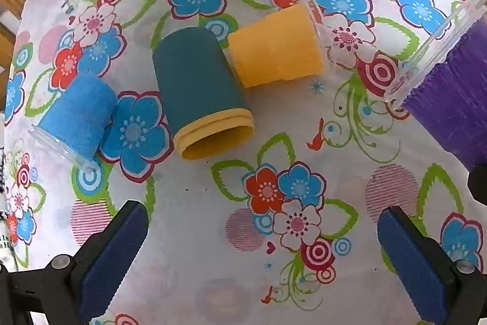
### For a person facing the camera, which one is on their left, the orange cup located at <276, 53> or the blue cup located at <77, 116>?
The orange cup.

### Seen from the camera, does reaching the blue cup located at <77, 116> from its right put the hand between the orange cup located at <276, 53> and the blue cup located at <77, 116>?
Yes.

### If the photo were rotated 90 degrees clockwise, which would be further left: the orange cup located at <276, 53> or the blue cup located at <77, 116>?
The blue cup.

